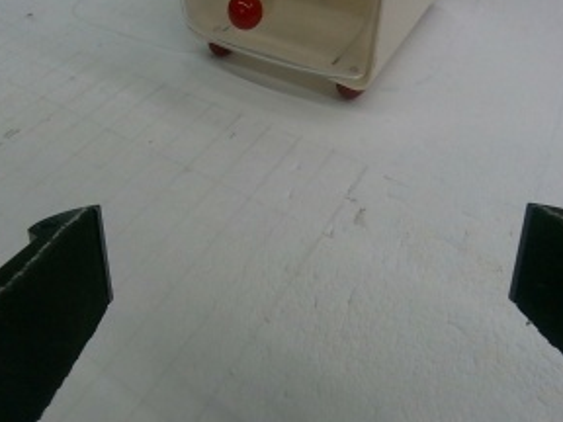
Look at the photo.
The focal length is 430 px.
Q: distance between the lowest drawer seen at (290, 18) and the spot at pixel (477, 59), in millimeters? Roughly 132 mm in a straight line.
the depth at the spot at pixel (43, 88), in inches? Around 10.1 in.
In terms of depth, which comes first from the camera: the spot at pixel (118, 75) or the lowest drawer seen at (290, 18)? the lowest drawer seen at (290, 18)
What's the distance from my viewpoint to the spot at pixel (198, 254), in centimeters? The spot at pixel (198, 254) sits about 18.1 cm away.
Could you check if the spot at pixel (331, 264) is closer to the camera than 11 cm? nope
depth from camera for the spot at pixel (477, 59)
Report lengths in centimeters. 27.0 cm.
